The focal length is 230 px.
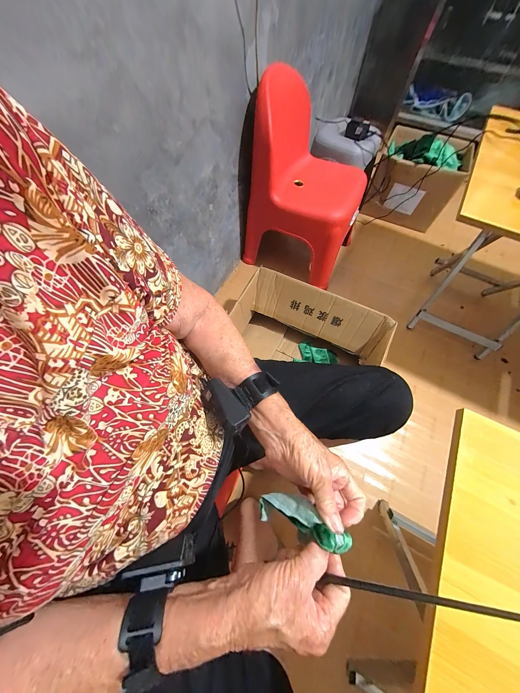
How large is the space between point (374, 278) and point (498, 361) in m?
0.578

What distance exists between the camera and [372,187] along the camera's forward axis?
114.5 cm

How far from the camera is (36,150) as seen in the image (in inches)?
5.33

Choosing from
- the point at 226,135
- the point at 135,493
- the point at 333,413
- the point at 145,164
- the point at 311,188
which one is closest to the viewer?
the point at 135,493

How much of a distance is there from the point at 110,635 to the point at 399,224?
163.7 cm

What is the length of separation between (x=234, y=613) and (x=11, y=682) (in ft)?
0.556

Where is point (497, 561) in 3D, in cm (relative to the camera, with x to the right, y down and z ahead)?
(24.7, 22.4, 24.0)

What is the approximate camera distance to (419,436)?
0.791 metres

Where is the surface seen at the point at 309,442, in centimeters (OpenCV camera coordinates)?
(5.6, 10.9, 26.4)

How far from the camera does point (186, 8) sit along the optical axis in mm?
440

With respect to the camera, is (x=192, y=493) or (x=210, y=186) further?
(x=210, y=186)

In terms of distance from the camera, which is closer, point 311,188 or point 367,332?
point 367,332

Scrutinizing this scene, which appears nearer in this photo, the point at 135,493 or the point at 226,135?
the point at 135,493

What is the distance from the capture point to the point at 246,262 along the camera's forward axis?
1.123 m

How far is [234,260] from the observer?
3.531ft

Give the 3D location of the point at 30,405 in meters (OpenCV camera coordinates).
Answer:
(-0.152, 0.039, 0.154)

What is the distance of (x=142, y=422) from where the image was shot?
20.5 cm

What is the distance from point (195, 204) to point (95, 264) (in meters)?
0.631

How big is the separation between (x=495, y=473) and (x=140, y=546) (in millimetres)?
407

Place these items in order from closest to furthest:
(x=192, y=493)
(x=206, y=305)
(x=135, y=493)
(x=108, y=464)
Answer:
(x=108, y=464) < (x=135, y=493) < (x=192, y=493) < (x=206, y=305)

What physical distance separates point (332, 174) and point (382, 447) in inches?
43.41

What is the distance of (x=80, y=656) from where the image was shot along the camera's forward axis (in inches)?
7.40

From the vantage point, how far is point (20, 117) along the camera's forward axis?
0.131 meters
